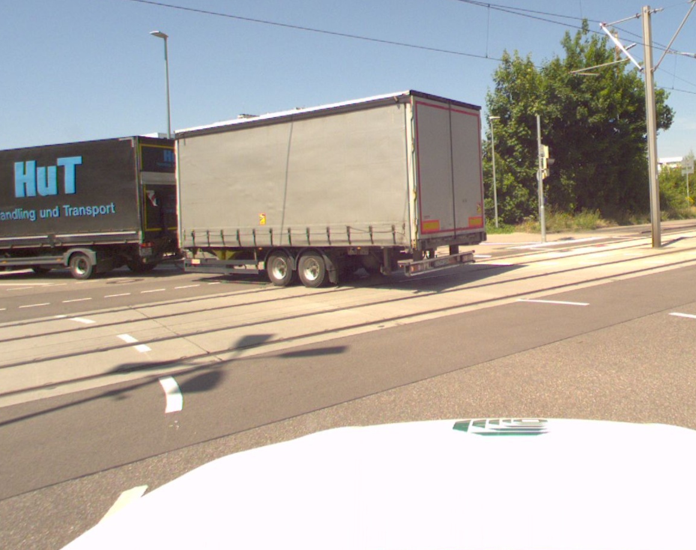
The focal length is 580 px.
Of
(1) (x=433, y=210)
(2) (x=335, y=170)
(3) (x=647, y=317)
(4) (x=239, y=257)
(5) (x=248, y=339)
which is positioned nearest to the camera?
(3) (x=647, y=317)

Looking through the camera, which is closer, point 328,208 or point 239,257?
point 328,208

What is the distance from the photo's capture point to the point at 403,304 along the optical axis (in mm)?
10024

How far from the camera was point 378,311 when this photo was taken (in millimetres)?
9459

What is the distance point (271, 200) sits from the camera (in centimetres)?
1346

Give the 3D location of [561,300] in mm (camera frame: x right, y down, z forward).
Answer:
(3390, 443, 8904)

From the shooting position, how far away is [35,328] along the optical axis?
1074 cm

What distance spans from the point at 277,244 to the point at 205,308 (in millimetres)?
2437

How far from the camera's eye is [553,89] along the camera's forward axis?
86.0 ft

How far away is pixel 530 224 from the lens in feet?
86.8

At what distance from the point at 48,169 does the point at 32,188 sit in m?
0.82

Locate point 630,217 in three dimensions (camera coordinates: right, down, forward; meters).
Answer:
(15.91, -3.04, 30.35)

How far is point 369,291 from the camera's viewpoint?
1179 cm

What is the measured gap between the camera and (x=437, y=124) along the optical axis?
1062 centimetres

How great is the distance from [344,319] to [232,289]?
202 inches

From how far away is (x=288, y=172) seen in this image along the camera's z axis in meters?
13.0

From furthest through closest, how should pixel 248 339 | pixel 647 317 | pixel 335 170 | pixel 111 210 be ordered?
pixel 111 210, pixel 335 170, pixel 248 339, pixel 647 317

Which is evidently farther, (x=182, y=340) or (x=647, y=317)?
(x=182, y=340)

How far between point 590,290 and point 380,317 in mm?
3594

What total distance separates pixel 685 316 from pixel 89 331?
8679mm

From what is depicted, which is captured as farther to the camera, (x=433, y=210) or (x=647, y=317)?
(x=433, y=210)

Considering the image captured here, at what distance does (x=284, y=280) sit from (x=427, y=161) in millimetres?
4599

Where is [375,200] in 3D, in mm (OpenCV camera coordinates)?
(569, -1416, 11358)
